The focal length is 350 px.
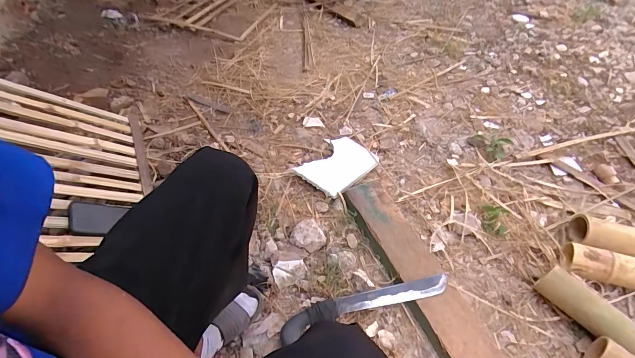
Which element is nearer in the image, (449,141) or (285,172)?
(285,172)

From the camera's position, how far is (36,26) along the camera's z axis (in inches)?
68.82

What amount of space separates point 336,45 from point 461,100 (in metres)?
0.72

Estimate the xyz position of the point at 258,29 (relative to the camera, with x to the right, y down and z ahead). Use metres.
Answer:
(-0.320, -0.812, 1.881)

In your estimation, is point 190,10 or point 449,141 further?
point 190,10

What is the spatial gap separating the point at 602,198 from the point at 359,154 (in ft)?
2.46

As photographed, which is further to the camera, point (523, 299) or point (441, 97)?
point (441, 97)

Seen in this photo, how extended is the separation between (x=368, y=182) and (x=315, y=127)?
0.35 m

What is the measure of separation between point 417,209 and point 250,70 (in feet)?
3.12

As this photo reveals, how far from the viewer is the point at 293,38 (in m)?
1.89

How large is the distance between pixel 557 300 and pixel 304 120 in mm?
925

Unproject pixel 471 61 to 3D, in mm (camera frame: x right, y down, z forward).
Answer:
(760, -582, 1712)

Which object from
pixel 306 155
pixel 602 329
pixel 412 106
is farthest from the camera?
pixel 412 106

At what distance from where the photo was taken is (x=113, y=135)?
102.7cm

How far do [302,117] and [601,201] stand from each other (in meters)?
1.00

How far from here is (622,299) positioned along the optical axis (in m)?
0.87

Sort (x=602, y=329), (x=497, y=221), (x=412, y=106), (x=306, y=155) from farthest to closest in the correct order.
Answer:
(x=412, y=106), (x=306, y=155), (x=497, y=221), (x=602, y=329)

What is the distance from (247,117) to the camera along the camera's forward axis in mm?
1324

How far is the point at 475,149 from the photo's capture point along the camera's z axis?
1.24 meters

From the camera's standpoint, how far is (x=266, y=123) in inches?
51.23

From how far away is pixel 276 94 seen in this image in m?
1.40

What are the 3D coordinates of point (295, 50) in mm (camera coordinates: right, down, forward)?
(-114, -658, 1780)

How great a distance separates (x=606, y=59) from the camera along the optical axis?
1750 millimetres
